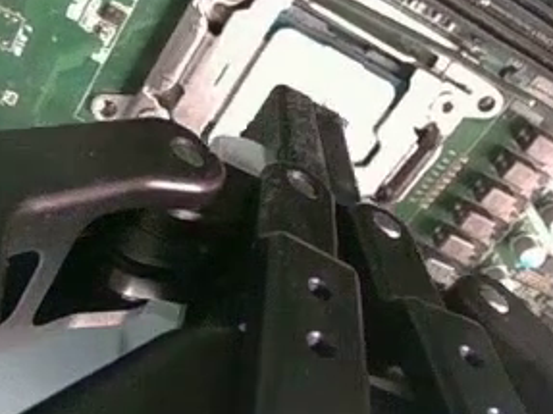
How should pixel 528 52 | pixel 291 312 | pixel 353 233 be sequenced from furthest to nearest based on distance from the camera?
pixel 528 52
pixel 353 233
pixel 291 312

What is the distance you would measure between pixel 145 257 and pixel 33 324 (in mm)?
19

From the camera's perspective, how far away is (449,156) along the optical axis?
23.8cm

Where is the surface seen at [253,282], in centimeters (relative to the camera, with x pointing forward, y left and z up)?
(9.3, 0.3, -0.9)

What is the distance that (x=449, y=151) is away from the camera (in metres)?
0.237

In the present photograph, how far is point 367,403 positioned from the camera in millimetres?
78

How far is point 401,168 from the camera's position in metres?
0.234

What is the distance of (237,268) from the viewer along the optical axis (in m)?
0.103

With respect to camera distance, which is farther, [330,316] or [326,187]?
[326,187]

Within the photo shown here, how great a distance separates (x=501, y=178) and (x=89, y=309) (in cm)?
16.5

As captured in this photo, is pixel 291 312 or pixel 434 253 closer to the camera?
pixel 291 312

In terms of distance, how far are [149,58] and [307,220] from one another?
0.117m

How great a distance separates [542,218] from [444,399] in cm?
17.7

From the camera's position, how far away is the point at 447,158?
238mm

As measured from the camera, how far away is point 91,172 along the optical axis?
9.4 centimetres

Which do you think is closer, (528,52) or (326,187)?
(326,187)

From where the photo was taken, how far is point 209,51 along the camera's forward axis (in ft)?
0.675

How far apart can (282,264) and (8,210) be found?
0.107 ft

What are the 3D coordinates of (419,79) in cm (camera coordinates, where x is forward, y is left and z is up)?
(21.4, -4.0, 3.6)

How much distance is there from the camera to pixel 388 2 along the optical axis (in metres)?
0.206

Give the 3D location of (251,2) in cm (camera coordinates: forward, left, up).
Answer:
(19.9, 0.7, 5.4)

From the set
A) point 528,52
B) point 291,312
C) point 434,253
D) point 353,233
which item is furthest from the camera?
point 434,253
